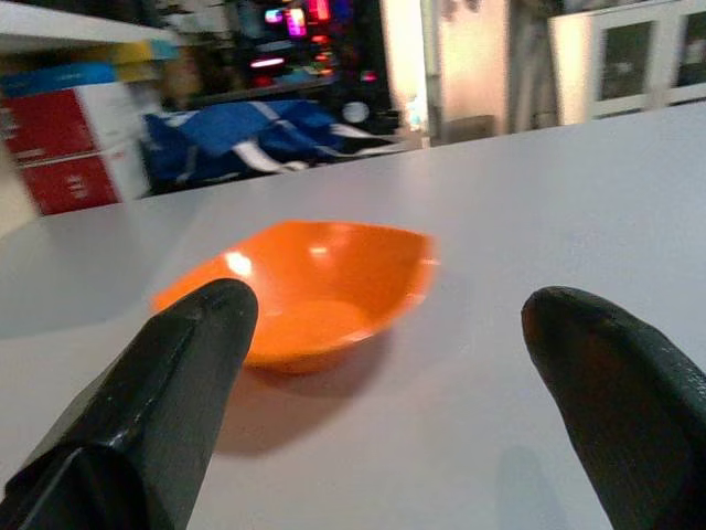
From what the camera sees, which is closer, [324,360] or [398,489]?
[398,489]

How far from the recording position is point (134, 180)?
2.907 ft

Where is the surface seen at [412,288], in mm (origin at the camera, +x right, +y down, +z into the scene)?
(33, 16, 285)

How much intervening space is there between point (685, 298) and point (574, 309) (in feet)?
0.942

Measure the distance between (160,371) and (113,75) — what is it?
1.007m

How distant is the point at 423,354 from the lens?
0.303 m

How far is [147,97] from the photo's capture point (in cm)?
100.5

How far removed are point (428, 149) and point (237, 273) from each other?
564 millimetres

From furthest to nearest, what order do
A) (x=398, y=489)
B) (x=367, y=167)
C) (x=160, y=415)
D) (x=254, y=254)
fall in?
(x=367, y=167), (x=254, y=254), (x=398, y=489), (x=160, y=415)

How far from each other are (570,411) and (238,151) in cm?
87.6

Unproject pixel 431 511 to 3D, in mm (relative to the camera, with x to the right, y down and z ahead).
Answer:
(33, 112, 203)

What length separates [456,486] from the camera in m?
0.213

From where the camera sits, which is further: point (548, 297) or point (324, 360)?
point (324, 360)

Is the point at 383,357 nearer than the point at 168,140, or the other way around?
the point at 383,357

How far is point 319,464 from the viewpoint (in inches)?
9.36

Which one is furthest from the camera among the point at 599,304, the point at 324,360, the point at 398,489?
the point at 324,360

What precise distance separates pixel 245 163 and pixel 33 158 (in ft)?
1.203

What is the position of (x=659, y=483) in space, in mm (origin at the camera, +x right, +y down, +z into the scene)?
(43, 31, 64)

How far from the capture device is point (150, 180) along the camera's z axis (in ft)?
3.084

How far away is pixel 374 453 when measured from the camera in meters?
0.238

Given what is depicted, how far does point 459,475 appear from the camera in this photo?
0.713 feet

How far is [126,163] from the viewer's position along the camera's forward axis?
86.7 centimetres

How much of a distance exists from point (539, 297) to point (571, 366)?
0.017 meters
